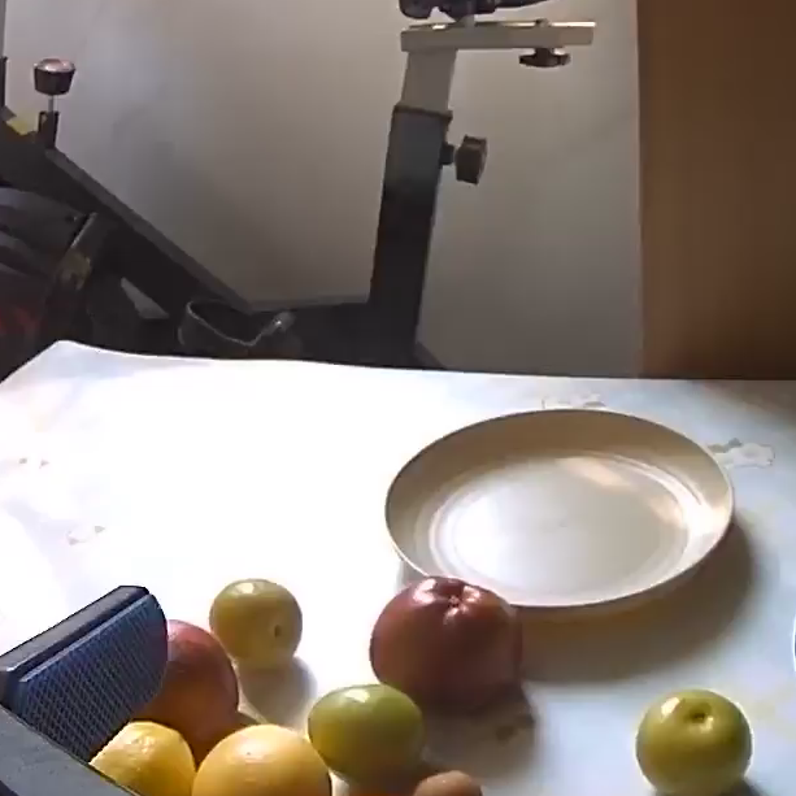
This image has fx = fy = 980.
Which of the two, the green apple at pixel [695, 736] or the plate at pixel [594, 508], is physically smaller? The green apple
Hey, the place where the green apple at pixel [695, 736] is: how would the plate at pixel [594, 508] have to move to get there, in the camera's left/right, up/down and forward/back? 18 mm right, 61 mm down and 207 mm back
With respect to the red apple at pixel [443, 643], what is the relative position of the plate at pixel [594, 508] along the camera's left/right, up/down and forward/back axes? 81 mm right, 36 mm up and 152 mm forward
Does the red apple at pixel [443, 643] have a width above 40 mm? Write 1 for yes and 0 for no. 1
